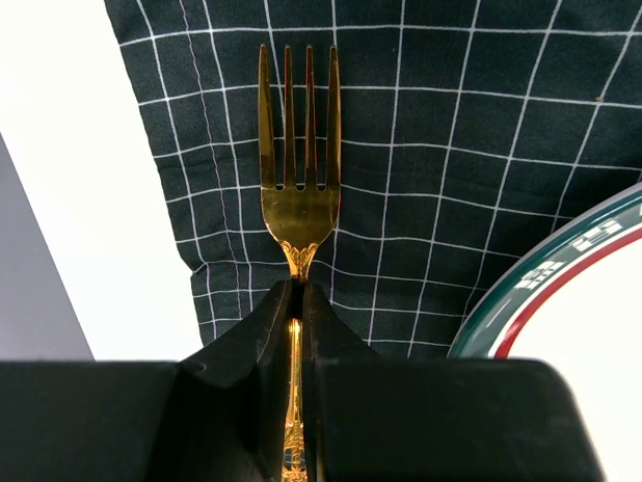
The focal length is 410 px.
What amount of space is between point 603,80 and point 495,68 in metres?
0.026

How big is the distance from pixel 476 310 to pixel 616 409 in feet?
0.272

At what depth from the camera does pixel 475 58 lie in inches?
4.05

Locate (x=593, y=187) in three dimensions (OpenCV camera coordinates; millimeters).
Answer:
(77, -15, 114)

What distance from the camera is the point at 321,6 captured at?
0.331ft

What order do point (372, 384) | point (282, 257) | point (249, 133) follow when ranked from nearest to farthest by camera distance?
point (372, 384) < point (249, 133) < point (282, 257)

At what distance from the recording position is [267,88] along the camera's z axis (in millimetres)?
116

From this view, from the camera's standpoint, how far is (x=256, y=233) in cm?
14.5

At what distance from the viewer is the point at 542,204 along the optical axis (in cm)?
12.0

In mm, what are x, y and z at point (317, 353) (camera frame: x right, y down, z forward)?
(-1, 22, 78)

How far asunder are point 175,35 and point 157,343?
0.148 metres

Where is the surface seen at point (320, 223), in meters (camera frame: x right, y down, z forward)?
(0.000, -0.006, 0.133)

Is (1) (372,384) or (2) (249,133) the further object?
(2) (249,133)

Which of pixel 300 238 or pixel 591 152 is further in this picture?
pixel 300 238

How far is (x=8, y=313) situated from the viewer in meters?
0.216

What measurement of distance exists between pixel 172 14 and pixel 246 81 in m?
0.025

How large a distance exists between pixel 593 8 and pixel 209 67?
0.313ft

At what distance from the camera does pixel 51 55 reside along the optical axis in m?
0.132

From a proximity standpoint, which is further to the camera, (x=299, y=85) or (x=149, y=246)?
(x=149, y=246)

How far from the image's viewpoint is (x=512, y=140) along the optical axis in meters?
0.113

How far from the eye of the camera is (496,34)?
0.324 ft

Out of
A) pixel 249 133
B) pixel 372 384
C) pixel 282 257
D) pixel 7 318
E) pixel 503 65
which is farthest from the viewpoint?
pixel 7 318

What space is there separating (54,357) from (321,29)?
0.246 m
